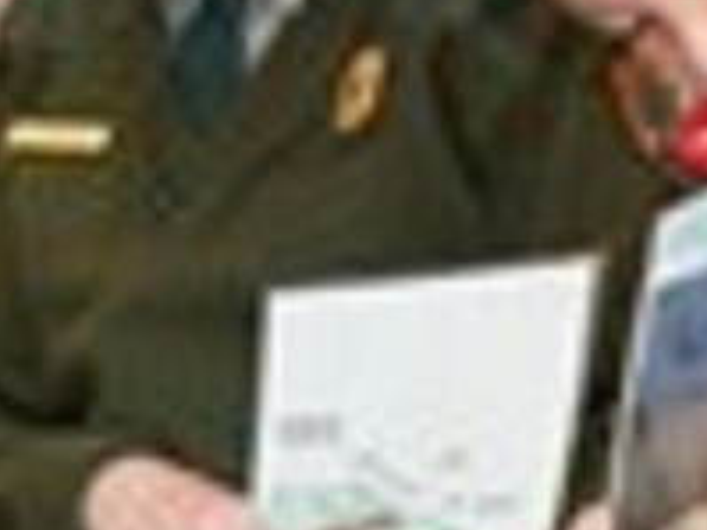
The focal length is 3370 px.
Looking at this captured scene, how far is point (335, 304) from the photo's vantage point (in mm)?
1236

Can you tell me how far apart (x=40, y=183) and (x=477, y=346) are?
1.15 feet

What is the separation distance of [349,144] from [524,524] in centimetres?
25

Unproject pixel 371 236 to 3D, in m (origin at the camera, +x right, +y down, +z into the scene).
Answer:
(0.01, -0.01, 1.35)

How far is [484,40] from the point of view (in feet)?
4.40

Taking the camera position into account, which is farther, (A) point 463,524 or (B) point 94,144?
(B) point 94,144

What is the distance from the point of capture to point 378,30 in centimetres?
138

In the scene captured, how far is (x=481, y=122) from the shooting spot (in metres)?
1.34

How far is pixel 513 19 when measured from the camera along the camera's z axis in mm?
1337

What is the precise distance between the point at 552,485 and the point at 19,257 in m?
0.39

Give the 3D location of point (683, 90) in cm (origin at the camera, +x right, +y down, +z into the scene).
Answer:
(11, -6, 111)

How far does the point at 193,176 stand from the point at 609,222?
0.72ft

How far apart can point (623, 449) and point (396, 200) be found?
28 cm

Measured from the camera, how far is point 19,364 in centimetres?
150

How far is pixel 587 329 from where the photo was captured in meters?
1.16

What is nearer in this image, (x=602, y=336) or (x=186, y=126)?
(x=602, y=336)

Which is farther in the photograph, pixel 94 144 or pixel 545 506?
pixel 94 144

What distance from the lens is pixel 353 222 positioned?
1350mm

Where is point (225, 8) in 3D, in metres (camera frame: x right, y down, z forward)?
(-0.05, -0.11, 1.44)

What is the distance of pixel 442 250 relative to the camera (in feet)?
4.38

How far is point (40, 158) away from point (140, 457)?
173 millimetres
